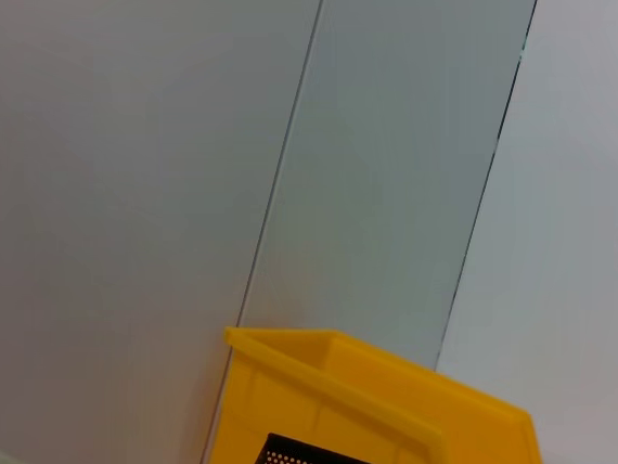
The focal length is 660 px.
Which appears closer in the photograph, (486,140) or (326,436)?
(326,436)

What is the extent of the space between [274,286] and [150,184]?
0.529ft

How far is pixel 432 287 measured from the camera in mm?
770

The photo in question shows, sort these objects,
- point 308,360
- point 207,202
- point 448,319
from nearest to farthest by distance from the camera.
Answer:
1. point 207,202
2. point 308,360
3. point 448,319

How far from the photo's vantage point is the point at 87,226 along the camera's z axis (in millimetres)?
390

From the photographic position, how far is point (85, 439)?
0.427m

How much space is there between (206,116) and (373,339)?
34.1cm

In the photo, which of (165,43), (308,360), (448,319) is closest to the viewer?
(165,43)

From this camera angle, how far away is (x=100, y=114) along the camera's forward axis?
381mm

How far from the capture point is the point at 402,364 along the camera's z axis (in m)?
0.543

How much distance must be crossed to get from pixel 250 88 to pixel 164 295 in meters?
0.158

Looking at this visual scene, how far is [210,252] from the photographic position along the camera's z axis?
474 millimetres

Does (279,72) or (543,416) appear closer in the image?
(279,72)

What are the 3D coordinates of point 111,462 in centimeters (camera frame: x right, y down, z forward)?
(-13.4, 15.6, 44.8)

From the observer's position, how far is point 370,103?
586mm

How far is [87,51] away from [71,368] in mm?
189

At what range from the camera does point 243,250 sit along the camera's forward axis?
1.643ft

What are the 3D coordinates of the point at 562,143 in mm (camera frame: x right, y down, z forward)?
(291, -102, 774)

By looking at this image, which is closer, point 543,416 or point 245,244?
point 245,244

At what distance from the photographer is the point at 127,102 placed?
0.393 metres

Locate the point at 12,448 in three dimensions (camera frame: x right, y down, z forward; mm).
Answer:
(-173, 126, 386)

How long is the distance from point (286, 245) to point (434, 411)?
173 mm

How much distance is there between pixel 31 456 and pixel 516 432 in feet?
1.058
